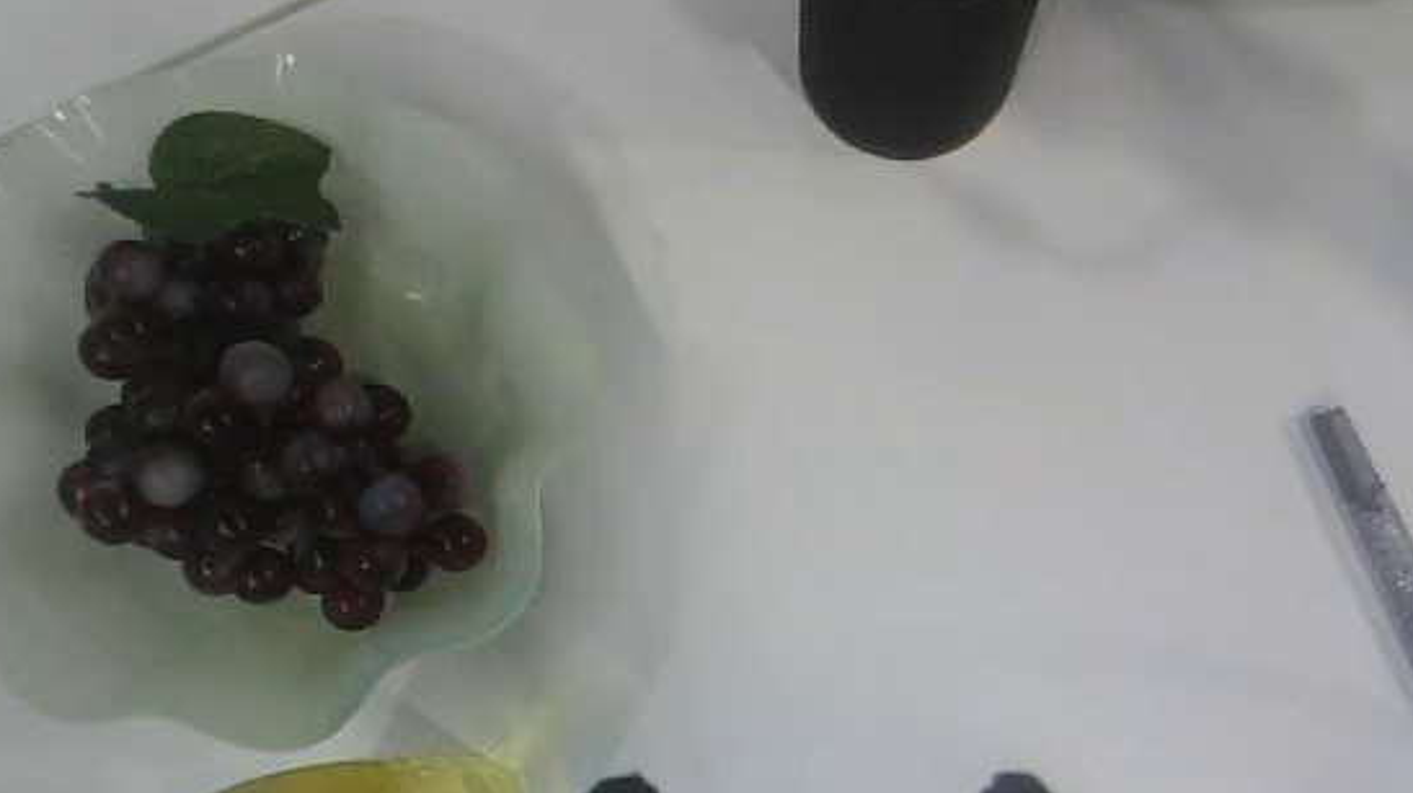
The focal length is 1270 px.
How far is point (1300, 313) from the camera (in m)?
0.459
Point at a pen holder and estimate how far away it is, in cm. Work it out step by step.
Position in the image: (905, 68)
Edges: (799, 55), (1019, 55)
Span in pixels = 1019 - 799 = 220 px
Actual span: about 7.6 cm
Depth = focal length * actual span / span in pixels = 1270 * 7.6 / 220 = 43.9 cm
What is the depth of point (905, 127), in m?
0.447
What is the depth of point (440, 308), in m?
0.451
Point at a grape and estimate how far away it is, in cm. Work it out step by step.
Position in the image: (257, 370)
Edges: (255, 342), (255, 406)
Span in pixels = 406 - 342 = 64 px
Actual span: about 1.8 cm
Depth = focal length * actual span / span in pixels = 1270 * 1.8 / 64 = 35.7 cm
